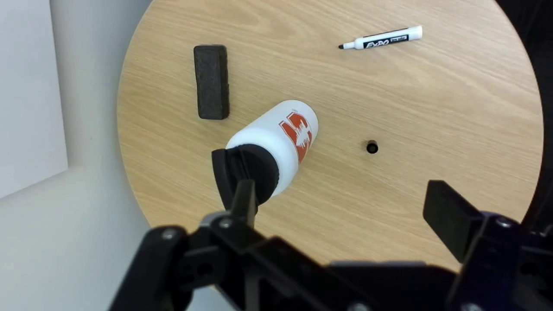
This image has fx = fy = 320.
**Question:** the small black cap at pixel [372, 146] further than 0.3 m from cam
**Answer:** yes

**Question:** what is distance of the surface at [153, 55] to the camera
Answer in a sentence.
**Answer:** The depth is 0.581 m.

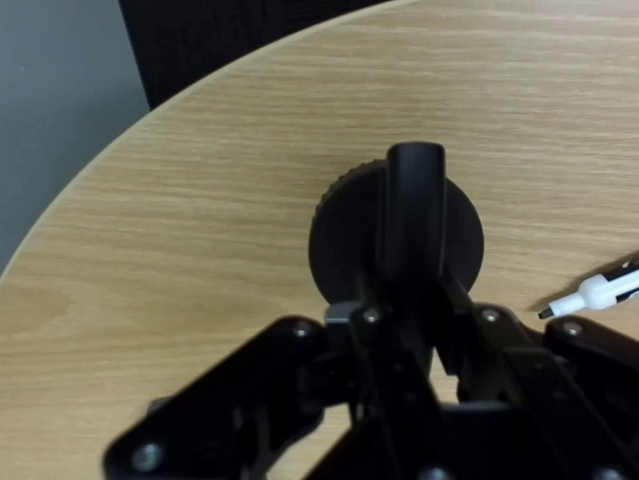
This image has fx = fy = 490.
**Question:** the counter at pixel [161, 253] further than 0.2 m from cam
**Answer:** yes

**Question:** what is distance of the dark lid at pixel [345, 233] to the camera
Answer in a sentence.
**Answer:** The depth is 0.188 m.

